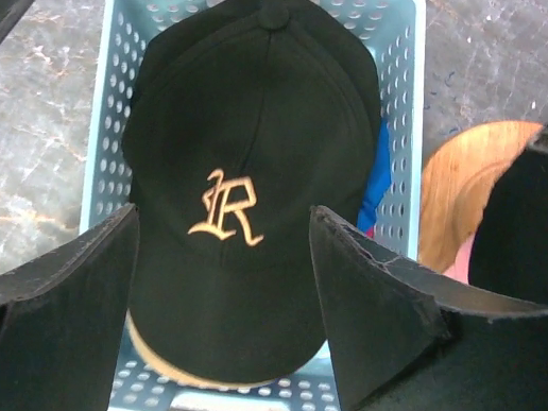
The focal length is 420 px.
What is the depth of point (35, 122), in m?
0.364
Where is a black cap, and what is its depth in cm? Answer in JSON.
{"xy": [253, 129], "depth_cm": 25.2}
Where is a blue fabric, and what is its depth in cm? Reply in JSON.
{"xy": [380, 176], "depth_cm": 28.9}
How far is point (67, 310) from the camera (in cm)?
8.1
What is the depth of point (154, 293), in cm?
28.6
